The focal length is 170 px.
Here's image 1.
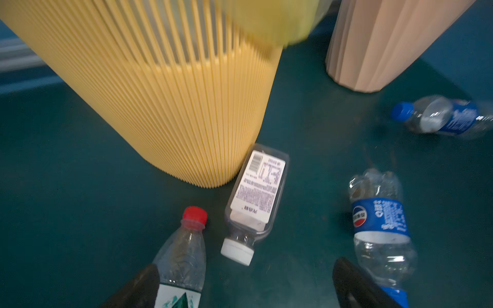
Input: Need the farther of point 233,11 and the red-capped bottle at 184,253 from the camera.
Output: The red-capped bottle at 184,253
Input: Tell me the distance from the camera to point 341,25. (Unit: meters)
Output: 0.324 m
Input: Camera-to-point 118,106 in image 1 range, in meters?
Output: 0.137 m
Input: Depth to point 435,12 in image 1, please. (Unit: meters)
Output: 0.238 m
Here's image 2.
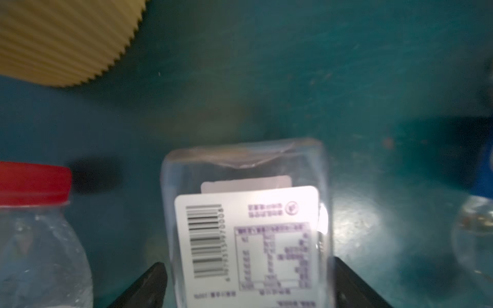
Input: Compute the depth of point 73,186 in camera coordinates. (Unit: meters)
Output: 0.108 m
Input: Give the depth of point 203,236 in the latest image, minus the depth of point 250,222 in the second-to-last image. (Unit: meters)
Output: -0.151 m
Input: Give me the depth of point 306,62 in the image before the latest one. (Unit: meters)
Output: 0.442 m
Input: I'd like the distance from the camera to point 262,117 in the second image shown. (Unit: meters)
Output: 0.100 m
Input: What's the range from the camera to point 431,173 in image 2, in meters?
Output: 0.099 m
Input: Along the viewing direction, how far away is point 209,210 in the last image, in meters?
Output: 0.065 m
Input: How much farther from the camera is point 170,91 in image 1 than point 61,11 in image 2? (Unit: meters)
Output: 0.052 m
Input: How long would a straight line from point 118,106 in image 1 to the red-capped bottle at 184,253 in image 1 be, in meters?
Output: 0.148 m
